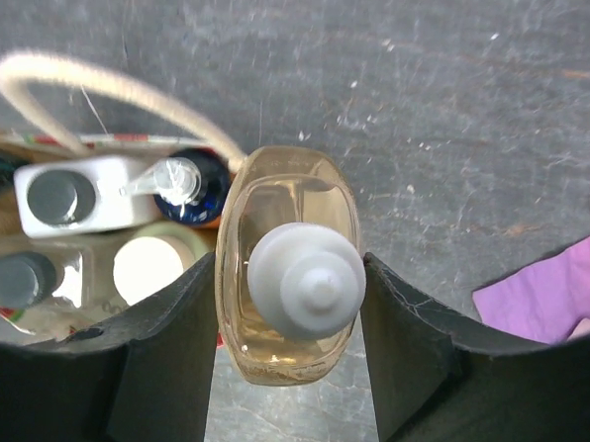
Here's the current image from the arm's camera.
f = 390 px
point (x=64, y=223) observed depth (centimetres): 23.1
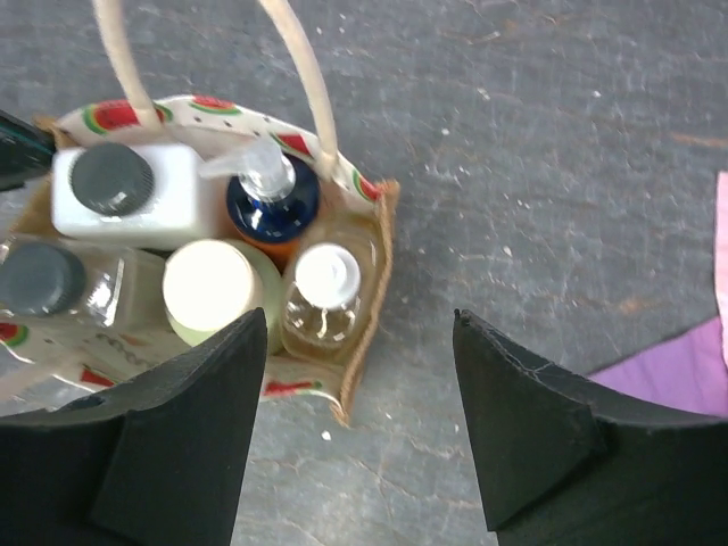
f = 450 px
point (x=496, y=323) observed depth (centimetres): 38.9
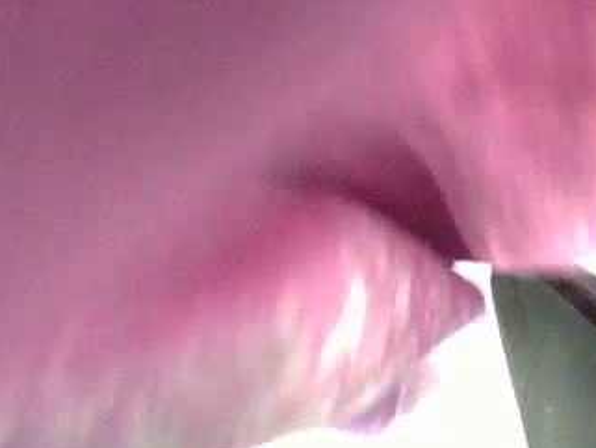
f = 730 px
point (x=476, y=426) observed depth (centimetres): 30.0
